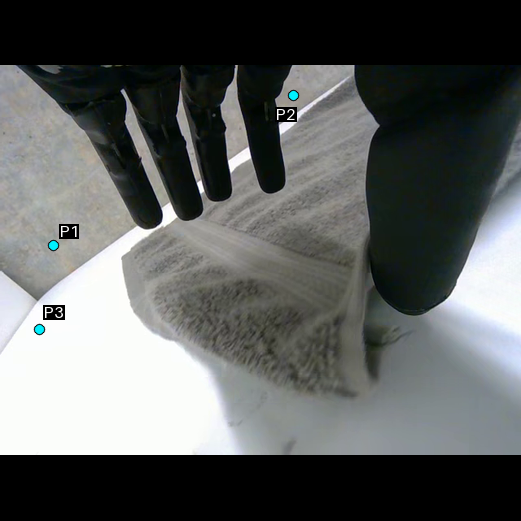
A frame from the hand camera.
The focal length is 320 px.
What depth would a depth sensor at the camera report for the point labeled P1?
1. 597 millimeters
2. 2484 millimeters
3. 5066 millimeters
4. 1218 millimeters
1. 597 millimeters
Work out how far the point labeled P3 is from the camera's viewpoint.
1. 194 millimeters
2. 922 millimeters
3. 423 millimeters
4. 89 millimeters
3. 423 millimeters
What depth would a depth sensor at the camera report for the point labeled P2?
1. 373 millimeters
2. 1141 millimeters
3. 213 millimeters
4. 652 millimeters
4. 652 millimeters
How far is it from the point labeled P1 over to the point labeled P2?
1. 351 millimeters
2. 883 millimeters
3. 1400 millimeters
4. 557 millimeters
4. 557 millimeters
